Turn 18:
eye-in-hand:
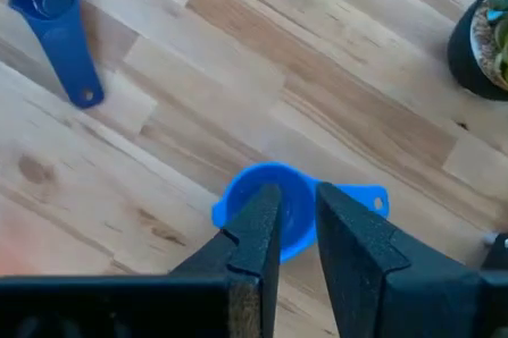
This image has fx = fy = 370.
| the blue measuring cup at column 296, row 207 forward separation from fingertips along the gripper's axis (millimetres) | 164 |
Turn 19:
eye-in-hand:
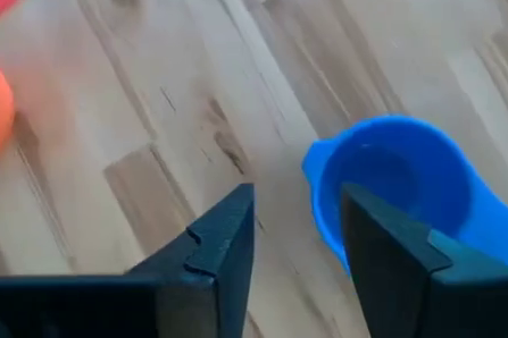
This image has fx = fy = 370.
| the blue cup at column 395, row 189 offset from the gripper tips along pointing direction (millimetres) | 94 |
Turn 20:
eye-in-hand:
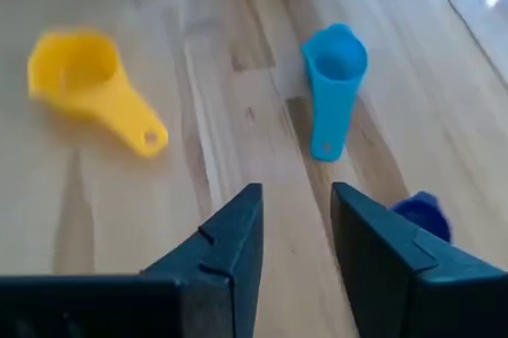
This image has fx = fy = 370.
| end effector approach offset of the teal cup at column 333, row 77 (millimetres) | 278 |
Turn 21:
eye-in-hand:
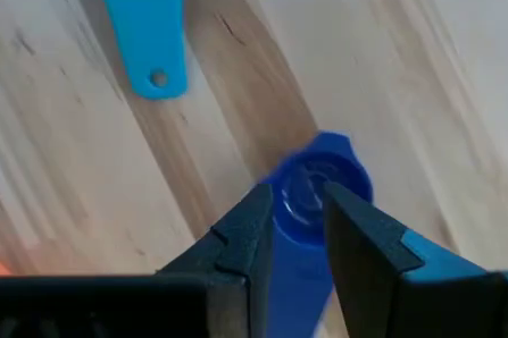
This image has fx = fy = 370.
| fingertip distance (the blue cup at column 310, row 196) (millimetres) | 92 |
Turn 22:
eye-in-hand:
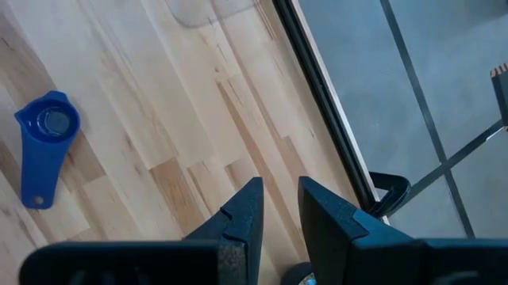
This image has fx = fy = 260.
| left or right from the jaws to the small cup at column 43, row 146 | left |
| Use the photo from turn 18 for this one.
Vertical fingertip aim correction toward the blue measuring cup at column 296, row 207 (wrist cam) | down |
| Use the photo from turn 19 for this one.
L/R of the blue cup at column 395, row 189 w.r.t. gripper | right |
